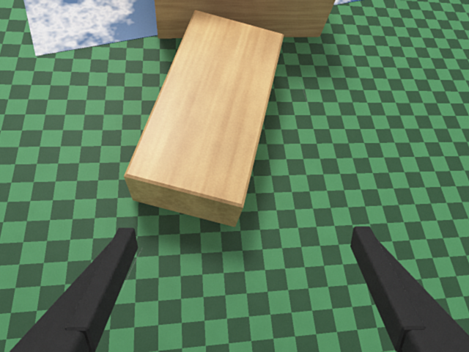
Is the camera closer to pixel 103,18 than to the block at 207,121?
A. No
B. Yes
A. No
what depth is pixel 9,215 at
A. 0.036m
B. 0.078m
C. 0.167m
C. 0.167m
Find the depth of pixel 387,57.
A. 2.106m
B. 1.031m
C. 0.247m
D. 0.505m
C. 0.247m
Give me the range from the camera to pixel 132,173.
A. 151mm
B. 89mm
A. 151mm
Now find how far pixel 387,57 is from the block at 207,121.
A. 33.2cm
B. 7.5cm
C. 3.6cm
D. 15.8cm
D. 15.8cm
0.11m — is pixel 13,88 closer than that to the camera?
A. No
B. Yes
A. No
